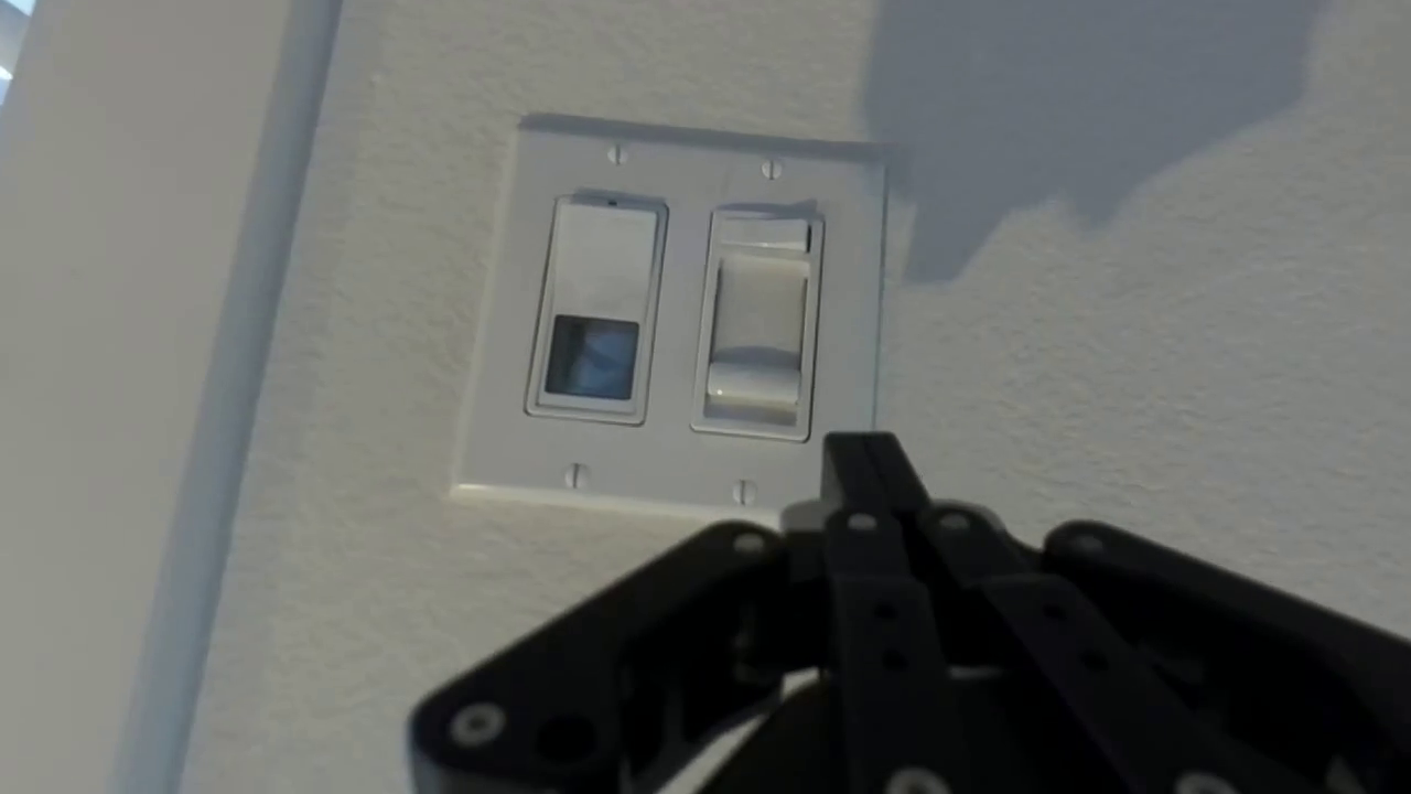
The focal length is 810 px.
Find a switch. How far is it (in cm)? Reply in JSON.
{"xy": [590, 365], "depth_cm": 22.4}
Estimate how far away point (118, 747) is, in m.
0.197
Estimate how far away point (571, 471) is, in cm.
21.9
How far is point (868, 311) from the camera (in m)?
0.232
